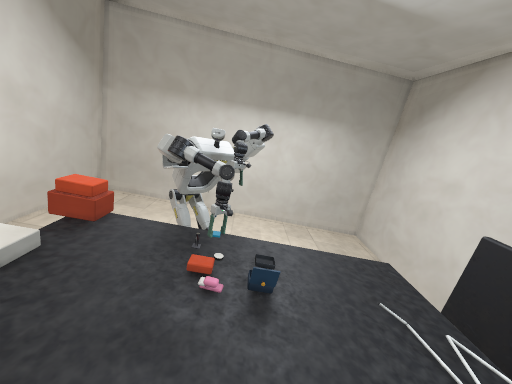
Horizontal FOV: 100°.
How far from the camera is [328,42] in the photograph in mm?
2778

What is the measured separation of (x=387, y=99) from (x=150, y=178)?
4127 millimetres

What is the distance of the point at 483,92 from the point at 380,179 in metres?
1.67

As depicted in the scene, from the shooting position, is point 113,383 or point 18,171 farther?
point 18,171

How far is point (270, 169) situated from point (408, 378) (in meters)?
3.12

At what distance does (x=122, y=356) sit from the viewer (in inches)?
26.38

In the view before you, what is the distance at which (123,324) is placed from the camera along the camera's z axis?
767mm

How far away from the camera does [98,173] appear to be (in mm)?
3594

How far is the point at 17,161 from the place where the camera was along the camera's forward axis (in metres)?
2.27

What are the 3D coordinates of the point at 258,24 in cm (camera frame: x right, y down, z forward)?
(3.2, -211.8, 272.1)

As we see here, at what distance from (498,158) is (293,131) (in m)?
2.36

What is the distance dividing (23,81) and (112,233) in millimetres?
2209

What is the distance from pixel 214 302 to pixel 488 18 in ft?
9.70

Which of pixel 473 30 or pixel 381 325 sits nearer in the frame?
pixel 381 325

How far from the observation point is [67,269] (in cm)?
94.7

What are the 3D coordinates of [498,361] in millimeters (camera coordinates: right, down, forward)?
(1343, 939, 1192)

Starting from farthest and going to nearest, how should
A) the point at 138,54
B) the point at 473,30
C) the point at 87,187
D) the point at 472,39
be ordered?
the point at 138,54 → the point at 472,39 → the point at 473,30 → the point at 87,187

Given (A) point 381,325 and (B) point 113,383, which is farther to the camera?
(A) point 381,325

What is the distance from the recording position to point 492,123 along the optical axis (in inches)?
85.37

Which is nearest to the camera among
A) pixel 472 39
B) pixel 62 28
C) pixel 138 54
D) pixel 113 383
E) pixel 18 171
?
pixel 113 383

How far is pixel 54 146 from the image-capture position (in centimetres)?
266.7

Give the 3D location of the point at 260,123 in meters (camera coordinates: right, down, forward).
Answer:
(0.073, -1.115, 3.501)

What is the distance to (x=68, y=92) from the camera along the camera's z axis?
8.896ft
